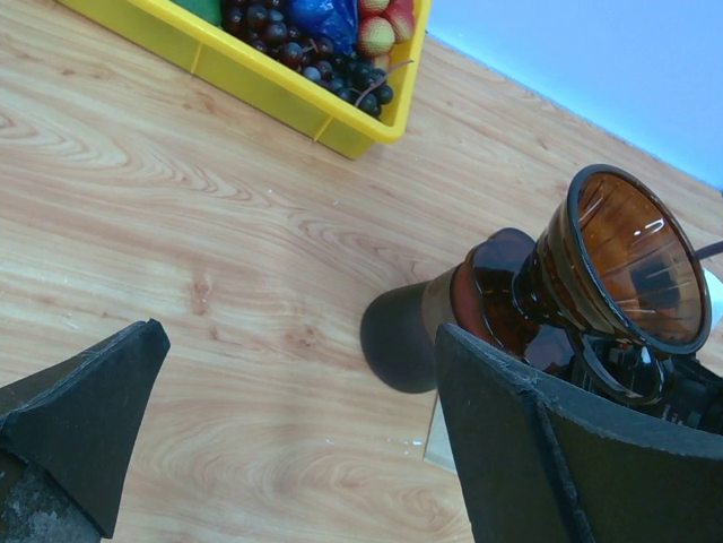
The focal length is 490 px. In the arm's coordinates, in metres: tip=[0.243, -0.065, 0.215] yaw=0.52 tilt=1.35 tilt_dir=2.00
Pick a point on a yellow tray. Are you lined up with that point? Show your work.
Yellow tray: at (154, 23)
Spot straight below the gripper: (172, 425)
Gap right in the image ≈ -0.061 m
Gap up in the image ≈ 0.304 m
Image right, in the arm's axes = (cos(yaw), sin(yaw)) = (cos(0.52), sin(0.52)) = (0.868, 0.497)
Image up, in the arm's axes = (-sin(yaw), cos(yaw)) = (-0.497, 0.868)
Move = gap right * image right + gap up * image up = -0.061 * (0.868, 0.497) + 0.304 * (-0.497, 0.868) = (-0.204, 0.234) m
Target = tip + move = (0.243, -0.065) + (-0.204, 0.234) = (0.039, 0.169) m
Length of the move = sqrt((-0.204)^2 + 0.234^2) = 0.310 m
Lined up (within 0.02 m)? 0.310 >= 0.02, so no
